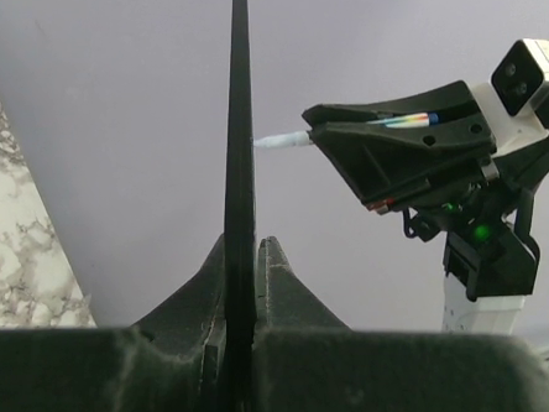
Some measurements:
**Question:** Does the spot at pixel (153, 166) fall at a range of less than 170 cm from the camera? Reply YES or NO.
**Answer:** YES

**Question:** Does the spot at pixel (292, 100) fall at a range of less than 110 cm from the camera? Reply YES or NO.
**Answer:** YES

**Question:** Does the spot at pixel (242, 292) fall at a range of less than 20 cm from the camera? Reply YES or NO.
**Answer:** YES

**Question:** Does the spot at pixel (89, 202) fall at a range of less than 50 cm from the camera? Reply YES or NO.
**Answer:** NO

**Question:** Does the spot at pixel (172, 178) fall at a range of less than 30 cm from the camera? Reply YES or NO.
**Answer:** NO

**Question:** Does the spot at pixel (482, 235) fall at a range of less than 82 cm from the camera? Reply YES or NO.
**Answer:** YES

